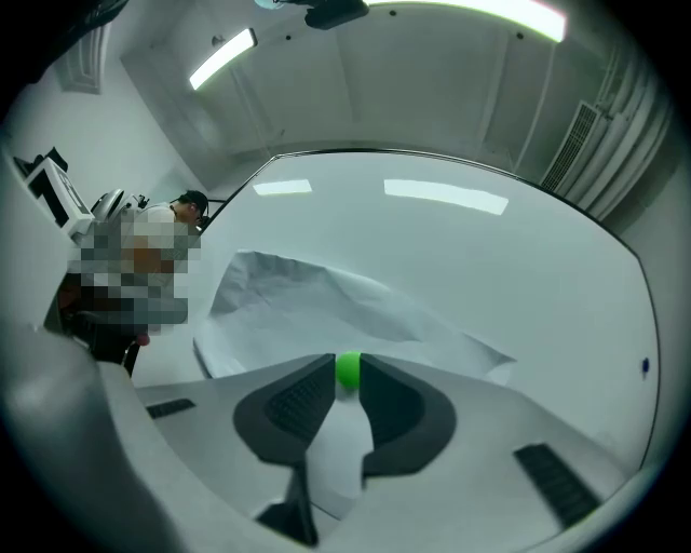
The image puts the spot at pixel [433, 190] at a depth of 212 millimeters.
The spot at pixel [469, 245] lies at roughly 160 millimeters from the camera.
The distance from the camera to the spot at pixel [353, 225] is 204 millimeters.
